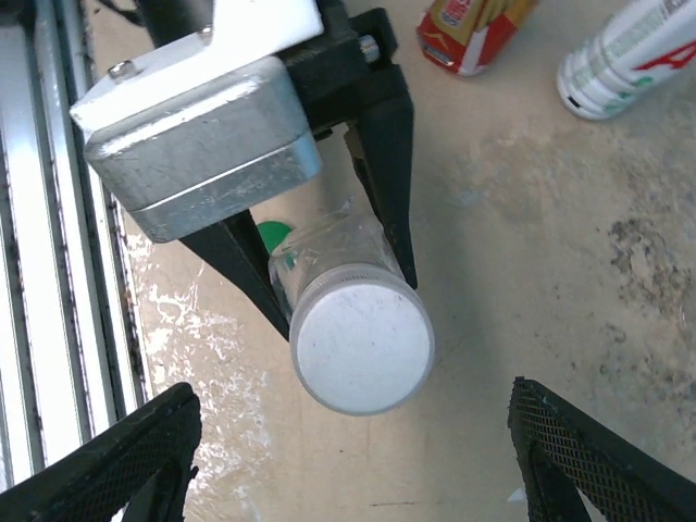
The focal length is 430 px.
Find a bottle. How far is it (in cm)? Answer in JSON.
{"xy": [644, 46], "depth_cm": 28.4}
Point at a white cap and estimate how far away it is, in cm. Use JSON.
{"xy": [361, 328], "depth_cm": 11.0}
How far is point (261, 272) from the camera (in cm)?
16.5
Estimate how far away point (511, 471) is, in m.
0.313
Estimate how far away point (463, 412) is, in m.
0.314
